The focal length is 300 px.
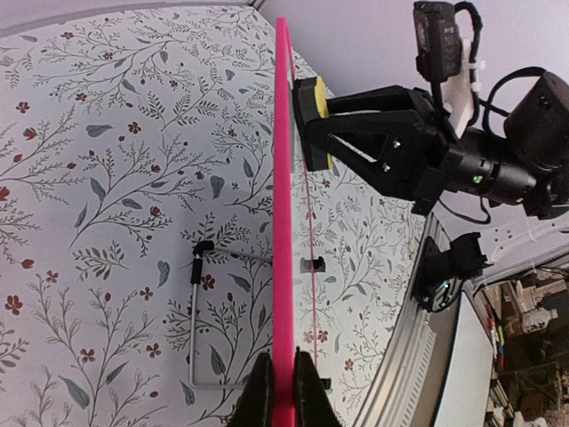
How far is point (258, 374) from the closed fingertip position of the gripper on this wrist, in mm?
19

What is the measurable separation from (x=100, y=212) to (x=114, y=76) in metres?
0.194

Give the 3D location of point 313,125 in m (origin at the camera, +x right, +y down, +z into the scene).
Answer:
(0.022, -0.058, 0.205)

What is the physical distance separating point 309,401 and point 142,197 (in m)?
0.288

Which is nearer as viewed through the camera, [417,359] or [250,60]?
[417,359]

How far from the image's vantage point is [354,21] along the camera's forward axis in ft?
2.000

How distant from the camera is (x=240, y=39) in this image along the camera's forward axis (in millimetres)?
545

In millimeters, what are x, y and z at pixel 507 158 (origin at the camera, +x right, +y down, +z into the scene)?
(185, -42, 199)

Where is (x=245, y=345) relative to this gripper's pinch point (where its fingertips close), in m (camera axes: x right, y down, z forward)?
(-0.039, 0.093, 0.207)

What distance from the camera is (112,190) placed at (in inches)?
11.04

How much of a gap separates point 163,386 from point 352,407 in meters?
0.255

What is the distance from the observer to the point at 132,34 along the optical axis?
0.378 meters

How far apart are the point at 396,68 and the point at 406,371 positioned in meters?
0.629

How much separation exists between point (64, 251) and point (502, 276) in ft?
3.176

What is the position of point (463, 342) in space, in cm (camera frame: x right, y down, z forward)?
(43.8, 31.9, 59.4)

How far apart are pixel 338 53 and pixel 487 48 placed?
0.358 meters

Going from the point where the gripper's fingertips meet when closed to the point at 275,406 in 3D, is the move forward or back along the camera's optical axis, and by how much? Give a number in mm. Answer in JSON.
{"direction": "back", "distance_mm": 25}

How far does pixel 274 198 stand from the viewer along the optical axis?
0.106 meters

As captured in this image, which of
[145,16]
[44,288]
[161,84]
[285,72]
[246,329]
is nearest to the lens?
[285,72]

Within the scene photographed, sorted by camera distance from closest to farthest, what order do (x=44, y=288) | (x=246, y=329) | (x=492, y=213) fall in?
(x=44, y=288) → (x=246, y=329) → (x=492, y=213)

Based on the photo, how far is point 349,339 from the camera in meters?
0.393

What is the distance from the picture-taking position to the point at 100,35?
0.339 meters

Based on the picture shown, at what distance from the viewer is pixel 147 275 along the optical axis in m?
0.270

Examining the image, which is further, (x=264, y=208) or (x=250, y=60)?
(x=250, y=60)

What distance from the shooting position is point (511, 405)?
64.6 centimetres

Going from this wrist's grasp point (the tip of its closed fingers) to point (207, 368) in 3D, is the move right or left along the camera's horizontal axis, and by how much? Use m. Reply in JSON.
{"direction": "left", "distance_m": 0.074}

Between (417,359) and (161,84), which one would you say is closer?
(161,84)
